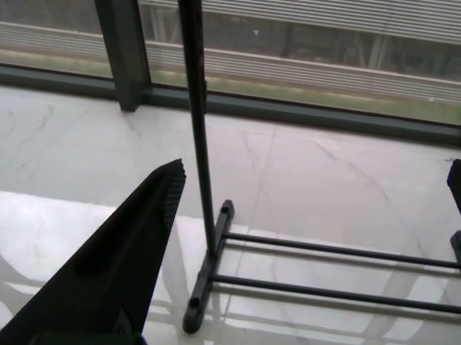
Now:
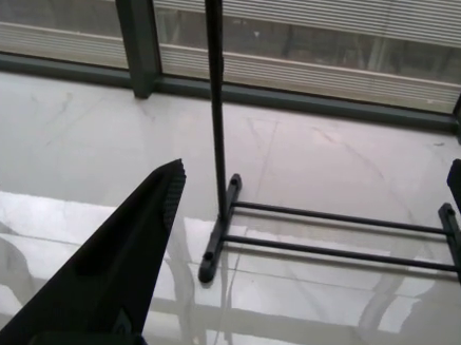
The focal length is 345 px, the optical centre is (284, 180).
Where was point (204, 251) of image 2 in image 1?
[189, 296]
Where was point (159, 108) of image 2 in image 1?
[147, 122]
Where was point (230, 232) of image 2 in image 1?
[220, 270]
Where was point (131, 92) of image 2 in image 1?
[117, 104]
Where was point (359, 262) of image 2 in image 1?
[364, 303]
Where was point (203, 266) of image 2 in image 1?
[188, 314]
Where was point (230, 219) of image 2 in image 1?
[220, 255]
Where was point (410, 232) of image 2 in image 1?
[421, 266]
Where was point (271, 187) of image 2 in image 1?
[267, 213]
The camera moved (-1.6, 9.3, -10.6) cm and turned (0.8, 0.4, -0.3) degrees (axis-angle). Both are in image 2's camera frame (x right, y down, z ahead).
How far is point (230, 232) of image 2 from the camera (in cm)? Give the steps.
In image 1: (220, 270)
Lens distortion: small
Without the rotation = (220, 270) rotated by (-0.8, -0.4, 0.3) degrees = (217, 275)
Disparity in y = 275 - 232 = 43 px
Pixels from centre = 275 - 180 = 95 px
Depth = (focal length * move down - pixels from centre * move ahead) / disparity = (345 * 9.3 - 95 * (-10.6)) / 43 = (3208.5 - (-1007)) / 43 = 4215.5 / 43 = 98.0 cm
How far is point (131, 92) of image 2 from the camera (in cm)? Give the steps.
In image 1: (117, 104)
Lens distortion: small
Without the rotation = (117, 104) rotated by (-0.8, -0.4, 0.3) degrees = (115, 108)
Disparity in x = 115 - 131 = -16 px
Pixels from centre = 115 - 284 = -169 px
Depth = (focal length * move right - pixels from centre * move ahead) / disparity = (345 * (-1.6) - (-169) * (-10.6)) / (-16) = (-552 - 1791.4) / (-16) = -2343.4 / (-16) = 146.5 cm
